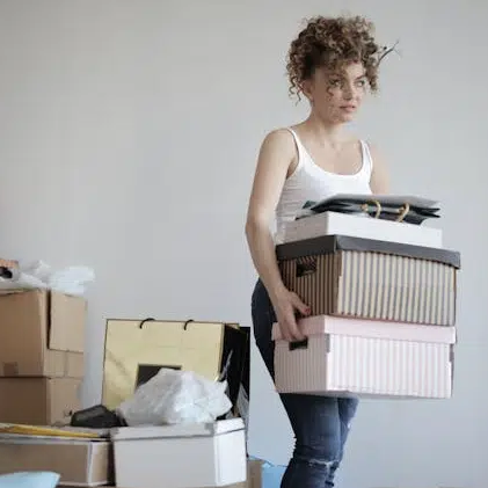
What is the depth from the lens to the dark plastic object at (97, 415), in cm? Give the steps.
Edge pixels: (69, 423), (126, 423)
True span across the line of sight ≈ 13.2 cm
Apparent span = 126 - 69 = 57 px
Focal length ≈ 900 px
Distance = focal length × true span / apparent span = 900 × 13.2 / 57 = 208.4 cm
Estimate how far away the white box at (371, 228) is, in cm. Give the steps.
Edge pixels: (285, 226), (442, 232)
True span across the line of sight ≈ 28.9 cm
Apparent span = √((442 - 285)² + (232 - 226)²) = 157 px
Distance = focal length × true span / apparent span = 900 × 28.9 / 157 = 165.7 cm
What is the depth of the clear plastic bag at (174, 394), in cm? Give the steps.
Edge pixels: (117, 408), (231, 404)
True span across the line of sight ≈ 25.4 cm
Apparent span = √((231 - 117)² + (408 - 404)²) = 114 px
Distance = focal length × true span / apparent span = 900 × 25.4 / 114 = 200.5 cm
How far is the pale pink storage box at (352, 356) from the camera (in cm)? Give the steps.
Edge pixels: (274, 352), (452, 363)
True span across the line of sight ≈ 32.7 cm
Apparent span = √((452 - 274)² + (363 - 352)²) = 178 px
Distance = focal length × true span / apparent span = 900 × 32.7 / 178 = 165.3 cm
